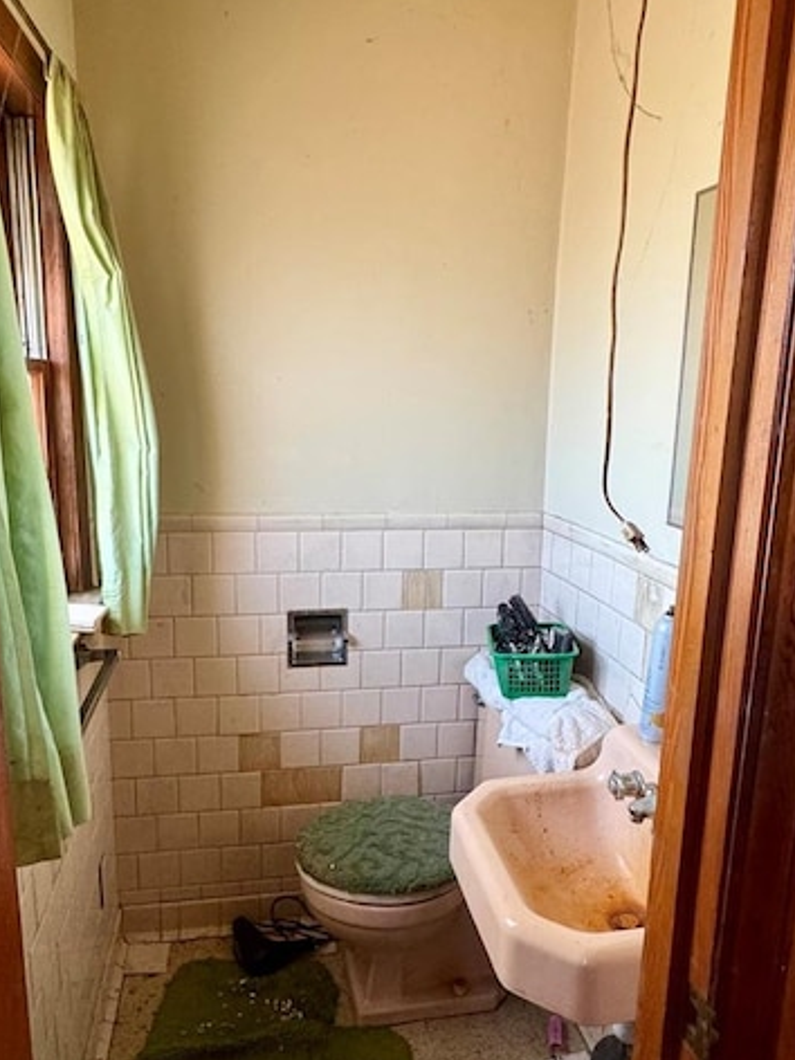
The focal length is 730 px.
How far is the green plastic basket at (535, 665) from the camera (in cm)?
176.5
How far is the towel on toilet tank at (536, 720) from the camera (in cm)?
163.6
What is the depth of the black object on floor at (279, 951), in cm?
199.9
